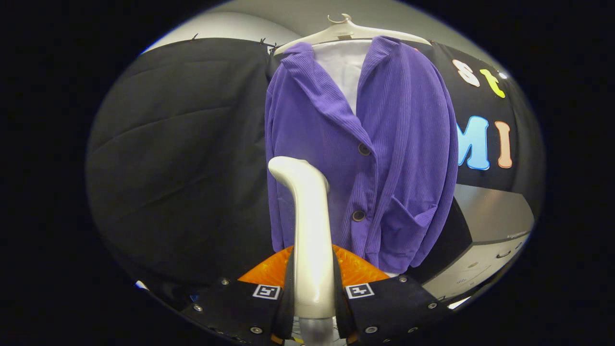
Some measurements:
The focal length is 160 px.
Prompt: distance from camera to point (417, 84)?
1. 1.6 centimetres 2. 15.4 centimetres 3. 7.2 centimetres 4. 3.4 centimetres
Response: 2.

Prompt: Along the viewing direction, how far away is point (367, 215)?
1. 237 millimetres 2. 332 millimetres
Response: 1.

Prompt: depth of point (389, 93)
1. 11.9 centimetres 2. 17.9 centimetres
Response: 2.

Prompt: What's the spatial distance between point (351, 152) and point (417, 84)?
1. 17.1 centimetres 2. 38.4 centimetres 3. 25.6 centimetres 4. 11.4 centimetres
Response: 1.

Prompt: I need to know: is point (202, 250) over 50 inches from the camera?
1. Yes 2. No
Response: 2.

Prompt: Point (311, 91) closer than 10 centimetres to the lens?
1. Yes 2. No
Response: 2.

